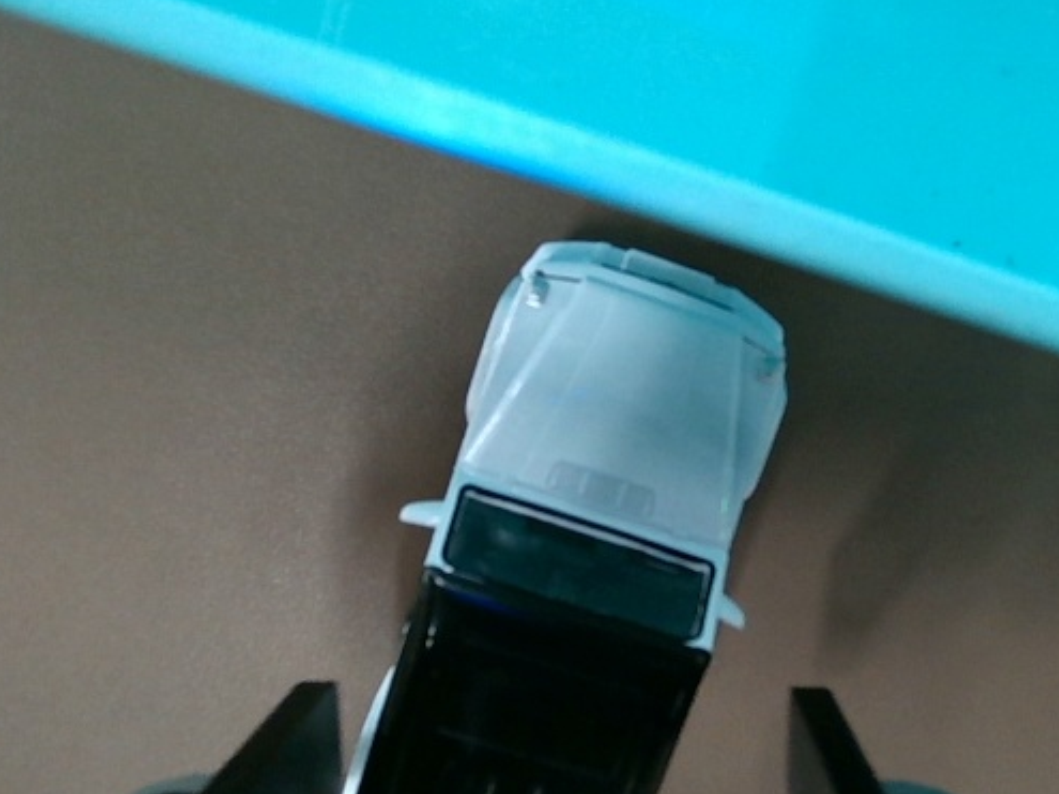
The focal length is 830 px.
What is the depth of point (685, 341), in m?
0.126
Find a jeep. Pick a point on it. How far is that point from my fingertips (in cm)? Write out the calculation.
Where the fingertips would meet: at (570, 709), depth ~ 16.4 cm
Jeep: at (621, 426), depth ~ 12.4 cm
Ahead = object depth - fingertip depth = 12.4 - 16.4 = -4.0 cm
Right of the fingertips ~ 1.0 cm
Down from the fingertips ~ -5.7 cm
Distance = sqrt(ahead**2 + right**2 + down**2) = sqrt((-4.0)**2 + 1.0**2 + (-5.7)**2) = 7.0 cm
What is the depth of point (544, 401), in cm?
12.3
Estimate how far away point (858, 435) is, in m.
0.162
